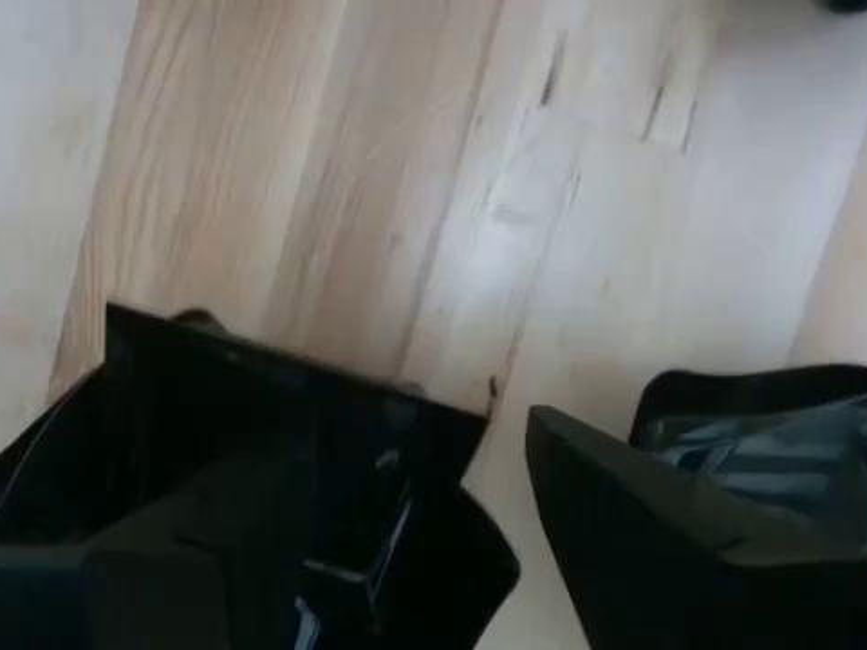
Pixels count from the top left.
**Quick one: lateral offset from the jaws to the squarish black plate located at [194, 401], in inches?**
1.7 inches left

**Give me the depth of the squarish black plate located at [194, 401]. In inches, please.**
Approximately 4.2 inches

